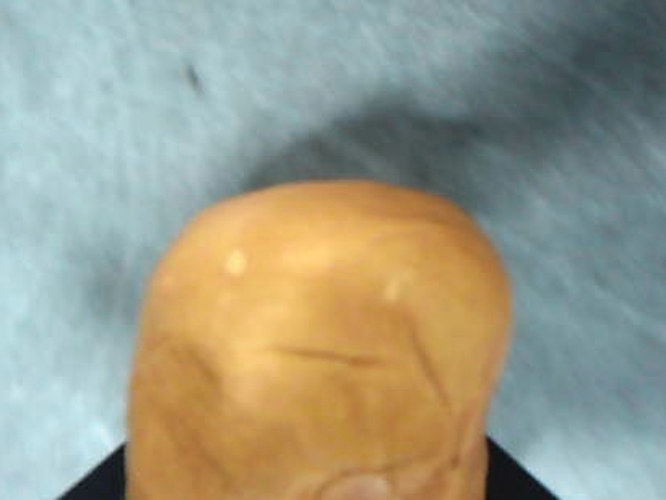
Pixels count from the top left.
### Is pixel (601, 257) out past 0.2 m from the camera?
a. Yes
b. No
b

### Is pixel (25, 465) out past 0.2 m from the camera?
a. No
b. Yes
a

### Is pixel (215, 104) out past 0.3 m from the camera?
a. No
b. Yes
a

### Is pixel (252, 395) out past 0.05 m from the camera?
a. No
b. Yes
b

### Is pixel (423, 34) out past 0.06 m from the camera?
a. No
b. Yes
b

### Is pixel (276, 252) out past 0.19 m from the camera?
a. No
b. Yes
a

